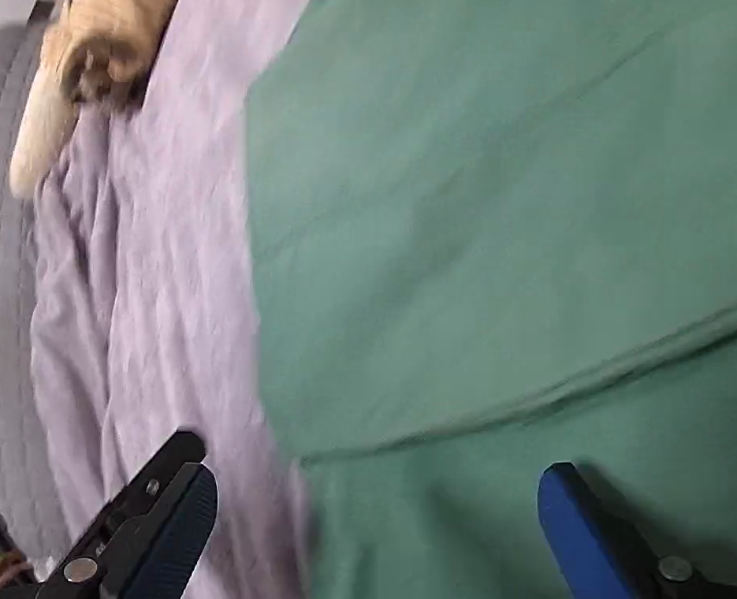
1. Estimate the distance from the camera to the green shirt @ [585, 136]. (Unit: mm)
118
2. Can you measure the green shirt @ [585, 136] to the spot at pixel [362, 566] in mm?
176
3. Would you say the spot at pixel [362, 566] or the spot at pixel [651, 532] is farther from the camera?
spot at pixel [362, 566]
